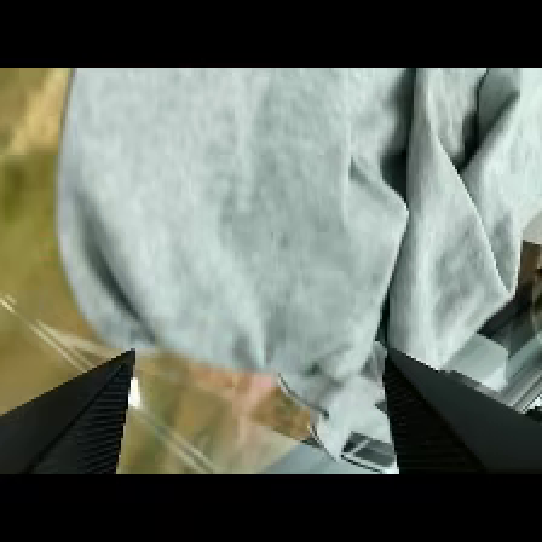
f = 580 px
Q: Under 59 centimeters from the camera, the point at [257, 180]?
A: Yep.
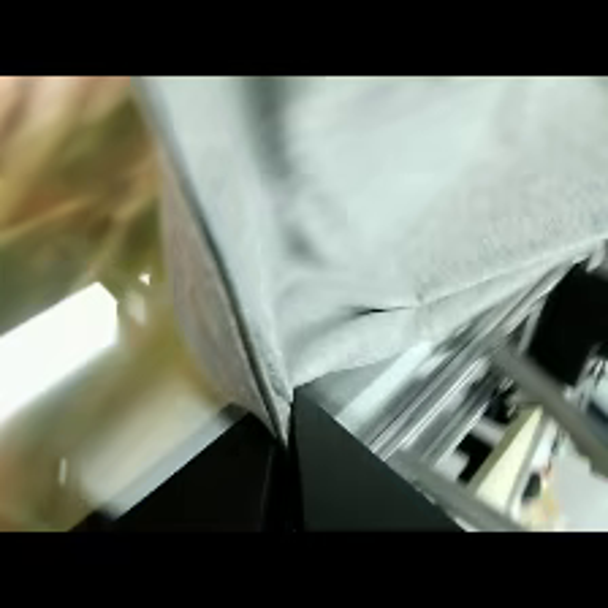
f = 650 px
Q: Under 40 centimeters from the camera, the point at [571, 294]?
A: Nope.
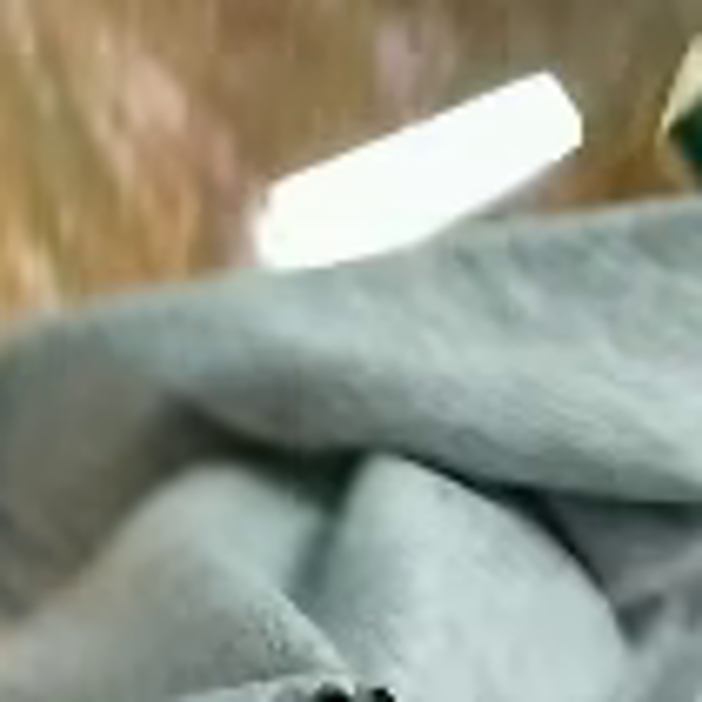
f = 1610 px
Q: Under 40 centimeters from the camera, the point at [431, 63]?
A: Nope.
